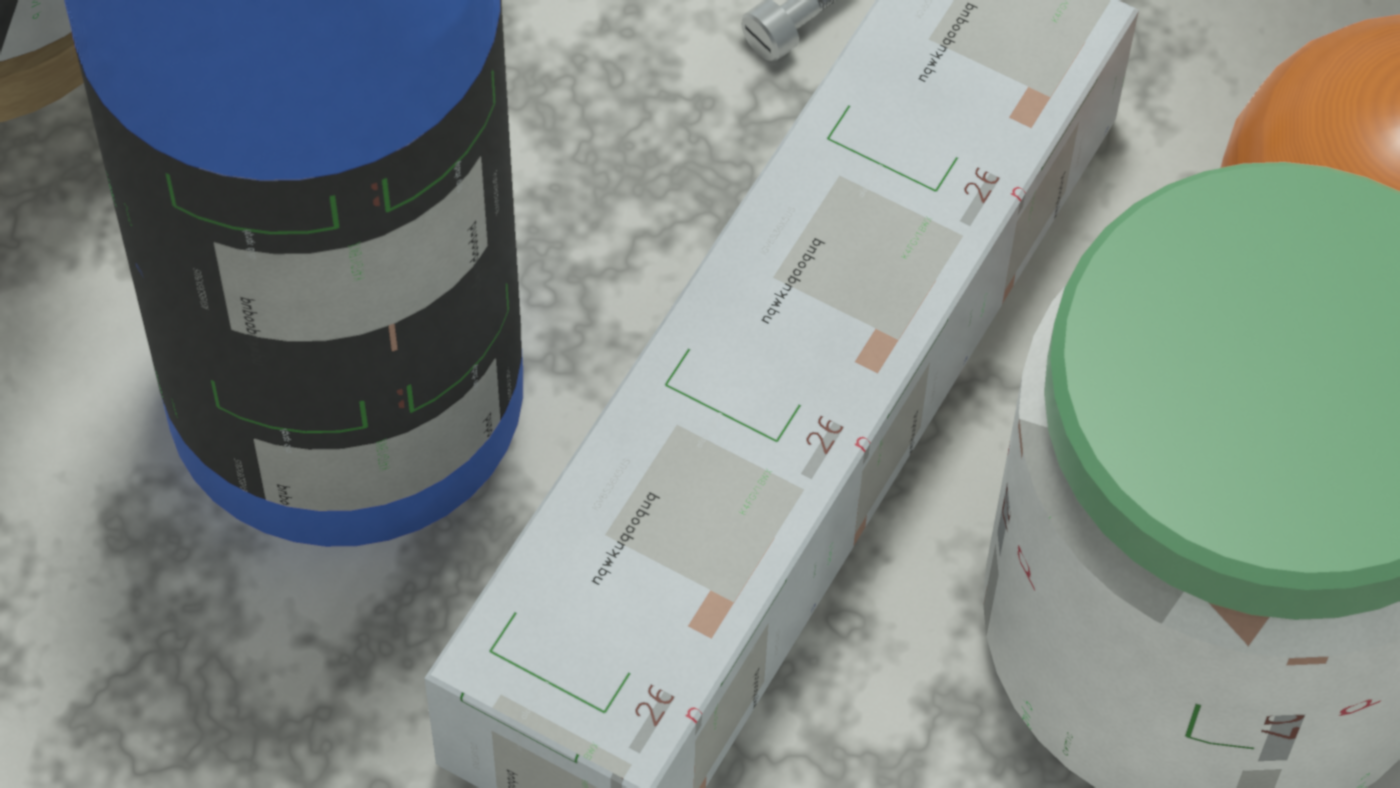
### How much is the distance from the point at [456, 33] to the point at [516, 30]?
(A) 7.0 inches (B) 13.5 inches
(A) 7.0 inches

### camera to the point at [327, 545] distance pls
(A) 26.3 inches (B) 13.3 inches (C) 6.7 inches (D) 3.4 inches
(A) 26.3 inches

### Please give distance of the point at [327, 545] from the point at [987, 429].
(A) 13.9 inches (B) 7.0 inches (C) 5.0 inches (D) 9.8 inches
(C) 5.0 inches

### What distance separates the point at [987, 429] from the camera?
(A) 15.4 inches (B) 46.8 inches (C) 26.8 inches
(C) 26.8 inches

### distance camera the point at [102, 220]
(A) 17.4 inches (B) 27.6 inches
(B) 27.6 inches

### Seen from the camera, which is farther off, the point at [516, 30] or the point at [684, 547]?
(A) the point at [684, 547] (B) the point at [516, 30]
(B) the point at [516, 30]

